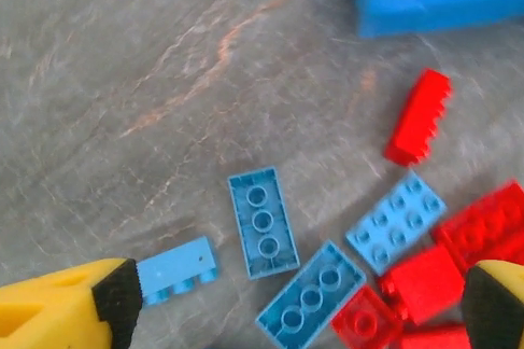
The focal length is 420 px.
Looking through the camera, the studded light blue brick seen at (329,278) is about 10.0 inches away.
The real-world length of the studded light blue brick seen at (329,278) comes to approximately 2.5 inches.
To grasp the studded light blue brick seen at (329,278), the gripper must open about 1.2 inches.
